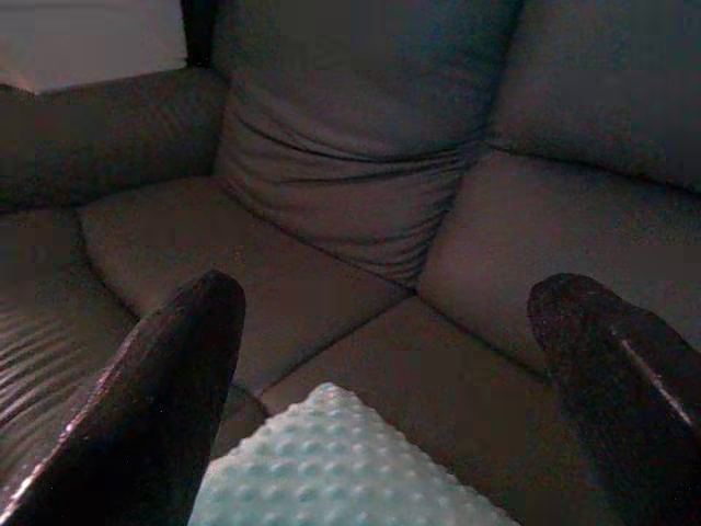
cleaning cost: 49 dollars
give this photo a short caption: dim view of a brown couch
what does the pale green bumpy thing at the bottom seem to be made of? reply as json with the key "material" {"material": "fabric"}
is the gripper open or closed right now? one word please open
If you measured from the camera, how much farther would the spot at pixel (393, 364) be than the pillow at pixel (329, 461)? about 22.5 cm
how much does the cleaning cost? the cleaning costs 49 dollars.
